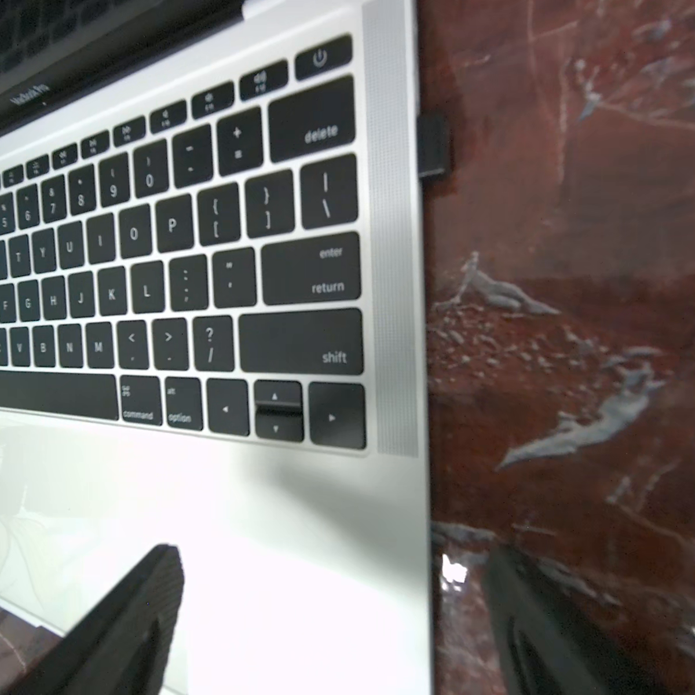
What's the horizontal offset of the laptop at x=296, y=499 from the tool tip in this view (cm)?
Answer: 1.1 centimetres to the left
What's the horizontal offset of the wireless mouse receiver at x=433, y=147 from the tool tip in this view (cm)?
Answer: 2.3 centimetres to the right
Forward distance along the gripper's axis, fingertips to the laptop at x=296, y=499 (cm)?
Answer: Around 2.0 centimetres
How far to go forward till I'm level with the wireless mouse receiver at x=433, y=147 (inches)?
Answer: Around 1.6 inches
